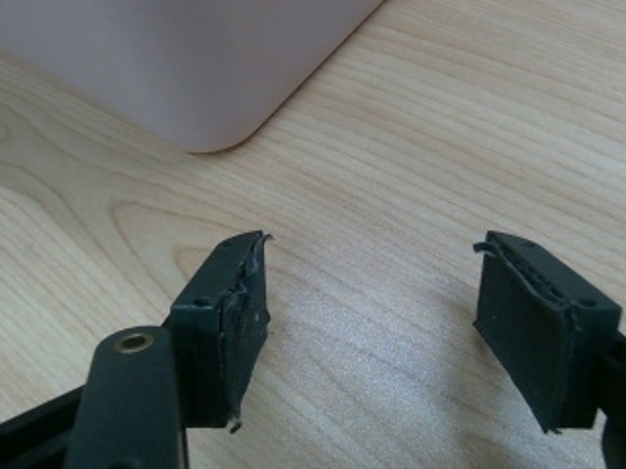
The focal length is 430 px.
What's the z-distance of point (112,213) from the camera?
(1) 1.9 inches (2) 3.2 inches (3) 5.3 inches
3
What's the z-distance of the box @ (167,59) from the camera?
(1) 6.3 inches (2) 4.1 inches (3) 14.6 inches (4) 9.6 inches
2
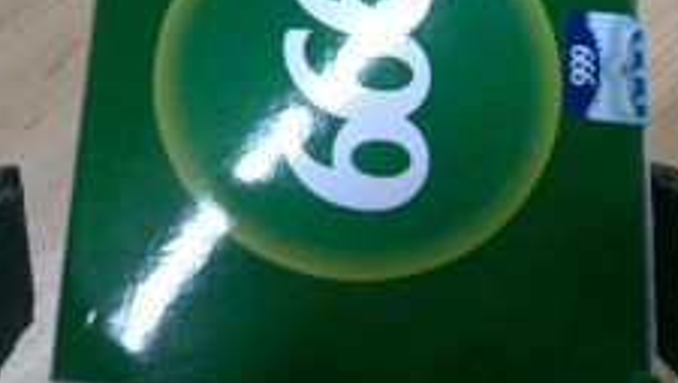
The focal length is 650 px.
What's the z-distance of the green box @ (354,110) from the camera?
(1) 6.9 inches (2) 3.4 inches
2
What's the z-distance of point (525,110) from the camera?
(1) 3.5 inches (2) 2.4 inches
1
